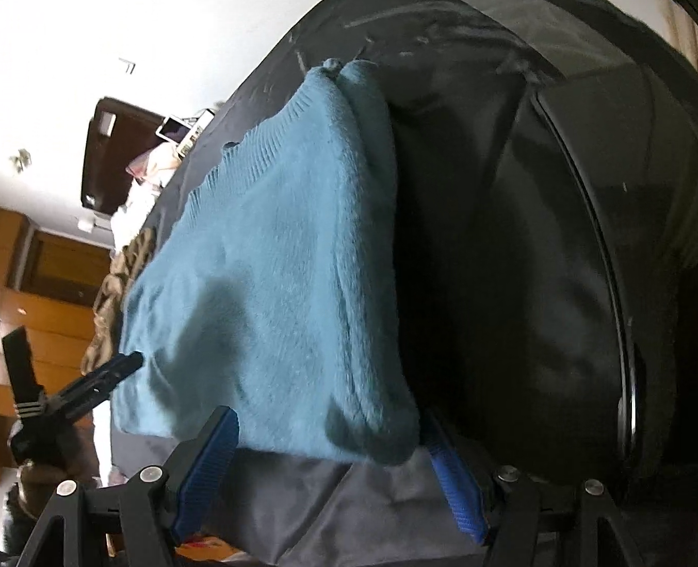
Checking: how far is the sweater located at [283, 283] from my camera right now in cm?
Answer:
17.1 cm
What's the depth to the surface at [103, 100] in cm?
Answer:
95.0 cm
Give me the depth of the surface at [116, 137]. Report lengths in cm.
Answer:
122.8 cm
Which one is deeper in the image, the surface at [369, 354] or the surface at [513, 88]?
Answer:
the surface at [513, 88]
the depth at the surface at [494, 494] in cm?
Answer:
6.0 cm
